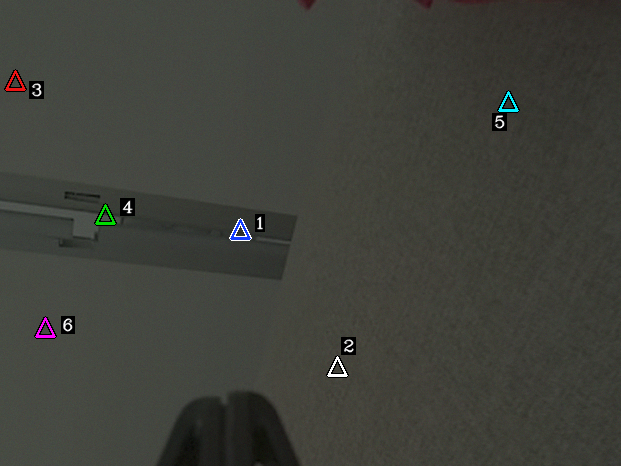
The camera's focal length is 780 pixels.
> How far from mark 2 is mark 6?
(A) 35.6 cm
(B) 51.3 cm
(B)
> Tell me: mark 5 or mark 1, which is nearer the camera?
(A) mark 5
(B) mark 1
(A)
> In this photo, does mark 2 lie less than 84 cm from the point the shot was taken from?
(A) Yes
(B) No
(A)
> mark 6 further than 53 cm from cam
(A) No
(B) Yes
(B)
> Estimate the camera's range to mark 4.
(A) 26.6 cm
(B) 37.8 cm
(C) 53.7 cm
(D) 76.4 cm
(D)
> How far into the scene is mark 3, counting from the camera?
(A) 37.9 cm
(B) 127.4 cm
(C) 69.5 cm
(C)
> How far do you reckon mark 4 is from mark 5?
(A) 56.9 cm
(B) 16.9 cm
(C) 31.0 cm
(A)
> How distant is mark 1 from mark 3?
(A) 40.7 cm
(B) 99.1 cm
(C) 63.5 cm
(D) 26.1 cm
(D)
